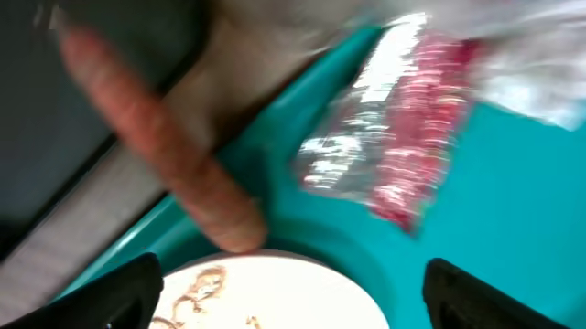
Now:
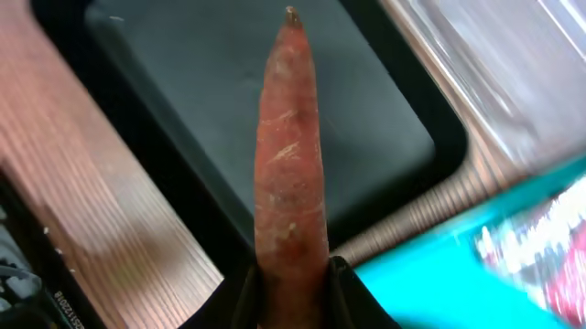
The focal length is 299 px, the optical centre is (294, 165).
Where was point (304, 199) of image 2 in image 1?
moved
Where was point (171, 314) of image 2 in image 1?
out of view
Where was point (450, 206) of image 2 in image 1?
[245, 103]
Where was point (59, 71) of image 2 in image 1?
out of view
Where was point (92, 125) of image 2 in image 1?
out of view
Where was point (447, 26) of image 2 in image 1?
out of view
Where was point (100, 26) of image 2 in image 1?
out of view
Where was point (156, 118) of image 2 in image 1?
out of view
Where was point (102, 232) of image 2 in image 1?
out of view
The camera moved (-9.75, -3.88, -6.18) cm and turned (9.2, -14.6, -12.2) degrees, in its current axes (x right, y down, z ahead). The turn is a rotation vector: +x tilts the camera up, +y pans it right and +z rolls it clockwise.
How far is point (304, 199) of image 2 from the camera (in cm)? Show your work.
In image 1: it moved, so can't triangulate
Depth ≈ 8.1 cm
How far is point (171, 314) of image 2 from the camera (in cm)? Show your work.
In image 1: out of view, so can't triangulate
Depth ≈ 26.7 cm
